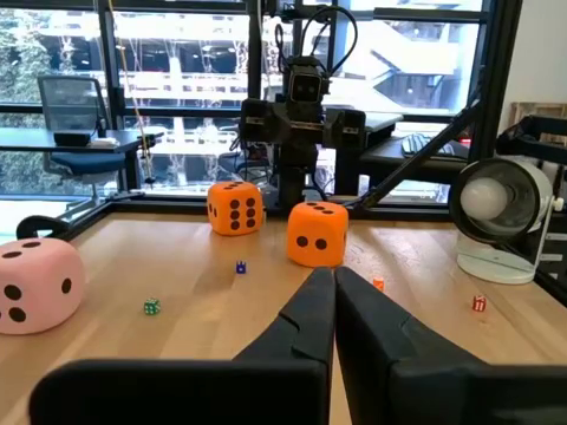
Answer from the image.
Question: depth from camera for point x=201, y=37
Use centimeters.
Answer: 231.6 centimeters.

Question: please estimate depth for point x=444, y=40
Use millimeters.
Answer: 2290 millimeters.

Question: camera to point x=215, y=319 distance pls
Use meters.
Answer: 0.388 meters.

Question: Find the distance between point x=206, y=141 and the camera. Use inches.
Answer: 98.3 inches.

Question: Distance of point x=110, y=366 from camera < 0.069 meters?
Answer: Yes.

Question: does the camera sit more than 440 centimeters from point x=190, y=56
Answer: No.

